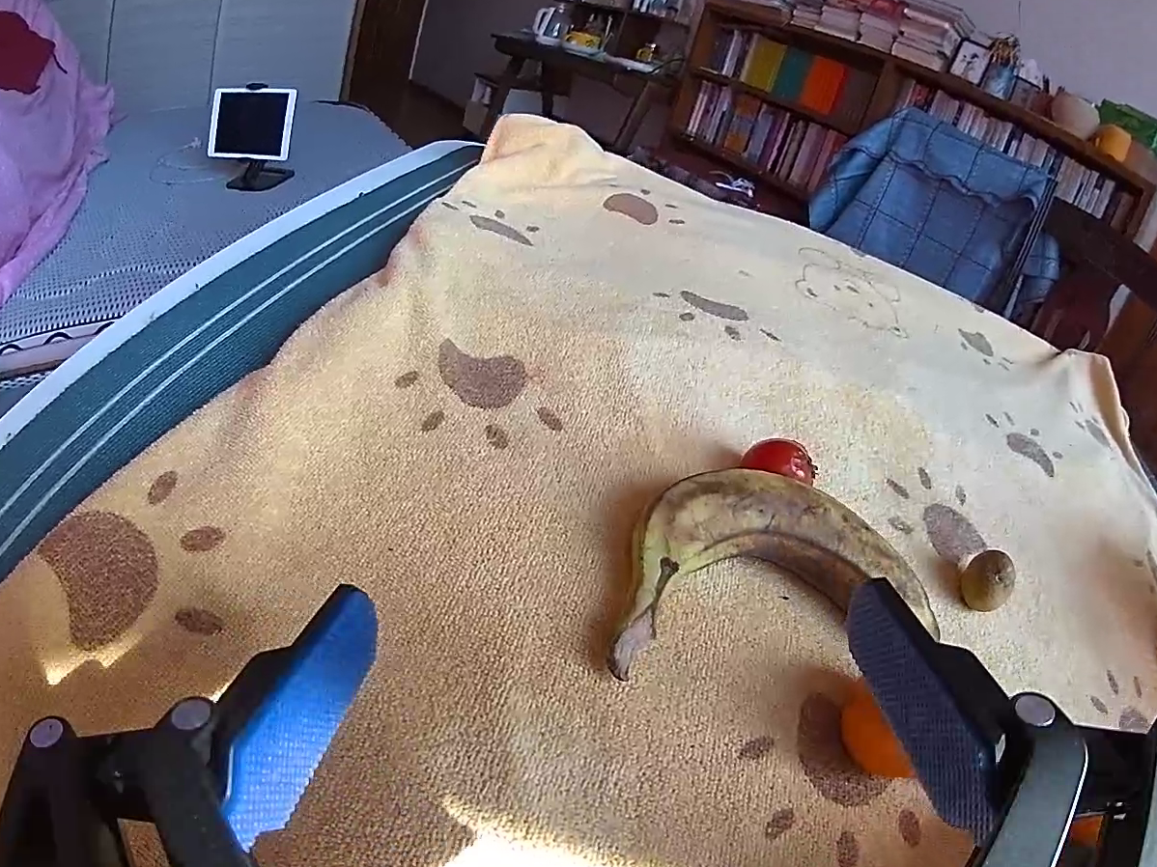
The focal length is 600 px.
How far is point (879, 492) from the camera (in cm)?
26.3
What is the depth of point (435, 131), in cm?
320.9
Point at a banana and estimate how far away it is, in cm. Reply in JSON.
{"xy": [716, 515], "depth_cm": 19.3}
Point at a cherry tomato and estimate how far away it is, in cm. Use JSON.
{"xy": [786, 458], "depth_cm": 22.4}
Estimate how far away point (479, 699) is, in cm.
14.4
